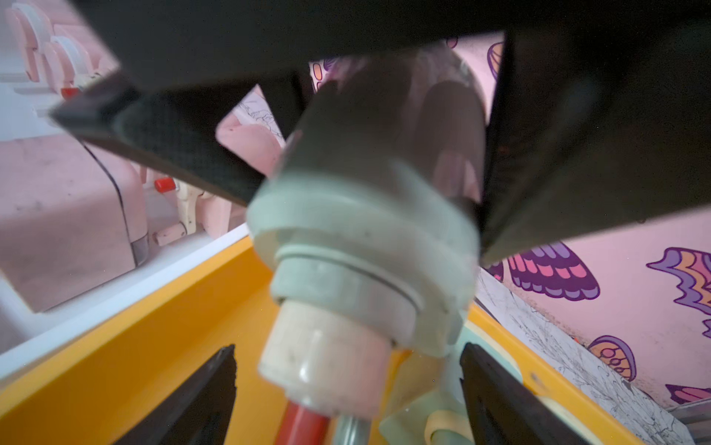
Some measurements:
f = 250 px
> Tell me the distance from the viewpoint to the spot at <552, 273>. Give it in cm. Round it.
Approximately 37 cm.
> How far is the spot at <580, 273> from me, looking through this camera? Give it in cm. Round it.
Approximately 35 cm.
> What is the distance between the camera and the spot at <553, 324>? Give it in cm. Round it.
Approximately 39 cm.
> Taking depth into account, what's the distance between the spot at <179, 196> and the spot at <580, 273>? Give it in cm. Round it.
Approximately 49 cm.
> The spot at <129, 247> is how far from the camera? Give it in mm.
Approximately 162 mm.
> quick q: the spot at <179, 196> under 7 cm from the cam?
No.
